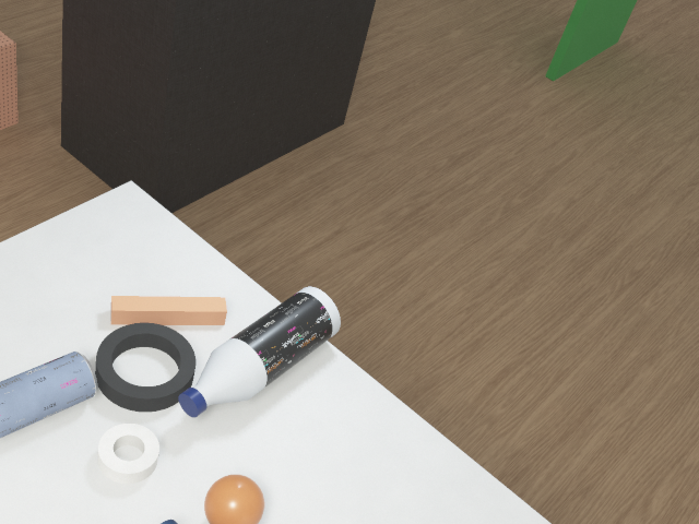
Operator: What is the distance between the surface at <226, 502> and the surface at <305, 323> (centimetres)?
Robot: 24.9
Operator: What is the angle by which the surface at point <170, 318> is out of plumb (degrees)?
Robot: 0
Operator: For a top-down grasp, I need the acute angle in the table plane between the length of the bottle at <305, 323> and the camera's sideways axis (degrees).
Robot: 50
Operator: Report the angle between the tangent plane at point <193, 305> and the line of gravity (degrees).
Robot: 90
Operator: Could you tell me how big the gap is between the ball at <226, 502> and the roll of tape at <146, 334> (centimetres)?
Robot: 12.3
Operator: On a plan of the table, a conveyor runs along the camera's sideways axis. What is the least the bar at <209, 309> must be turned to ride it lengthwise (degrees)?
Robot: 11
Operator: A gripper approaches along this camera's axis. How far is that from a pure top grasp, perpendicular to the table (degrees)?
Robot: 47
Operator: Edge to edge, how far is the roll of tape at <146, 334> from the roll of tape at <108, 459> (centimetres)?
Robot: 3.0
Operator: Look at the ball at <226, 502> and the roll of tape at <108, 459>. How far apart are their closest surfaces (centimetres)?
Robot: 6.7
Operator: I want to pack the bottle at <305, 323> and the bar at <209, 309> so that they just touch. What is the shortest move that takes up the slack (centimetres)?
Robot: 4.2
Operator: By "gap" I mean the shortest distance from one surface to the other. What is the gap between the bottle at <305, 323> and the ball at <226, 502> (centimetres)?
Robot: 8.2
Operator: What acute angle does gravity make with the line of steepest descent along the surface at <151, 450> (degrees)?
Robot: 89
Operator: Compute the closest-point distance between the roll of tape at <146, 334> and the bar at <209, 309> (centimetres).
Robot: 1.7
